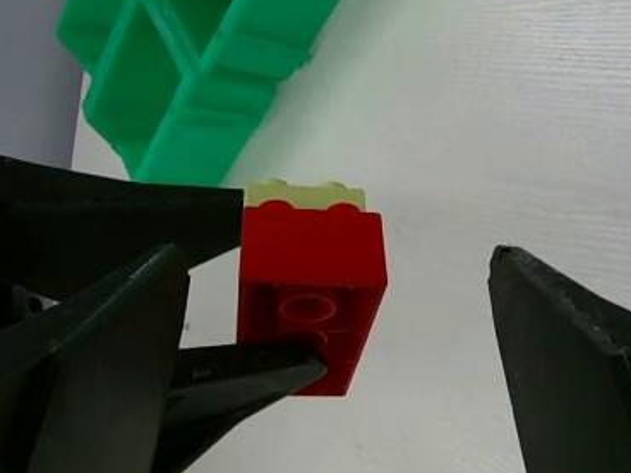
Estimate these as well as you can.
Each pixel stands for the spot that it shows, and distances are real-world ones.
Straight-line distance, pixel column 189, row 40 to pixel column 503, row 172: 24cm.
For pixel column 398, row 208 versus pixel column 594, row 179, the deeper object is pixel column 398, row 208.
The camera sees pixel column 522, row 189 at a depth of 36cm.
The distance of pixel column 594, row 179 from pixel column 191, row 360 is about 24cm.
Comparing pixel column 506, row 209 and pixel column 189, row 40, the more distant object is pixel column 189, row 40.
